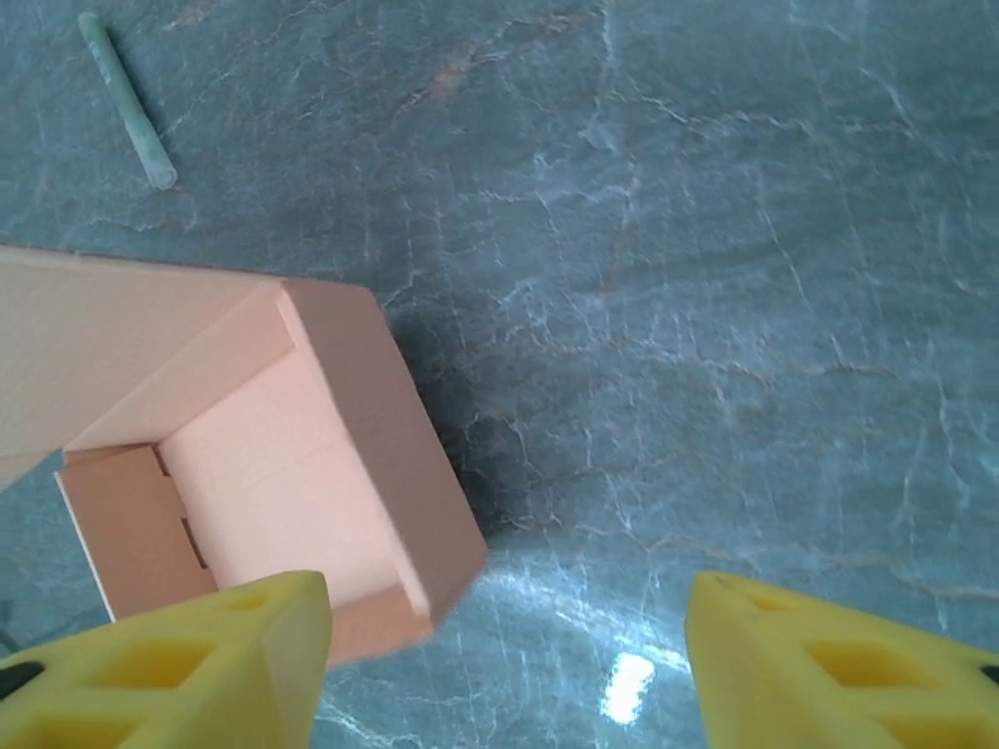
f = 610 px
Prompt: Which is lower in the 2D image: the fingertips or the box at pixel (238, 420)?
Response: The fingertips

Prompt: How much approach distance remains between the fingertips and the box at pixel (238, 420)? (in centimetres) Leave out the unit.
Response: 14.6

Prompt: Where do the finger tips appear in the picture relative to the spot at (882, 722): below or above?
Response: Above

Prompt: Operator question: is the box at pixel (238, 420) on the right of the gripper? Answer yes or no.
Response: No

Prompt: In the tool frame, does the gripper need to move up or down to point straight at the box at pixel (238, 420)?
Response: down

